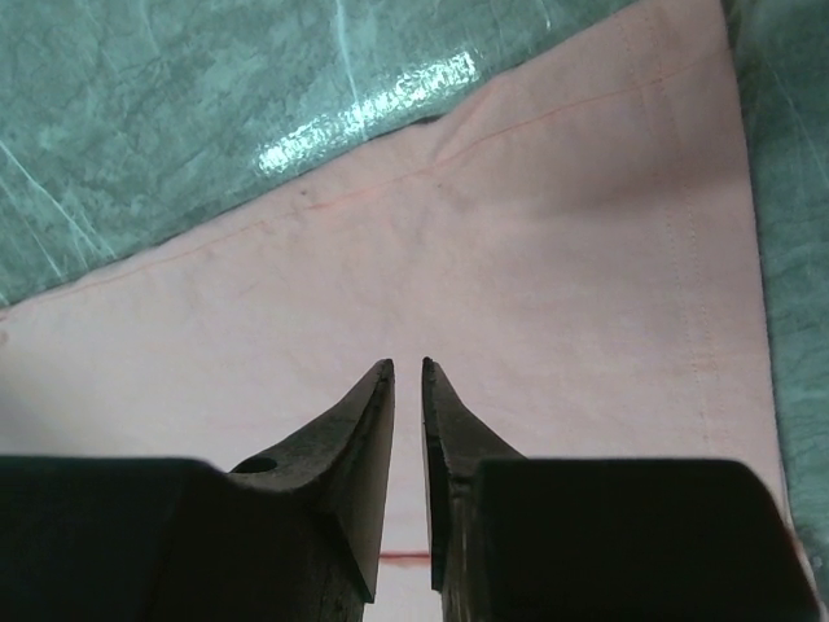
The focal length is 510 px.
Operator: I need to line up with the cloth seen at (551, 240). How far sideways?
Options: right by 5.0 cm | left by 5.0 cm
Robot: right by 5.0 cm
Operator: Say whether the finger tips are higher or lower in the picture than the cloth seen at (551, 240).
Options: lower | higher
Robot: lower
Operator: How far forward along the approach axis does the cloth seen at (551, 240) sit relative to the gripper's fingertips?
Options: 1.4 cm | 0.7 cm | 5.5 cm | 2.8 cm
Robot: 5.5 cm
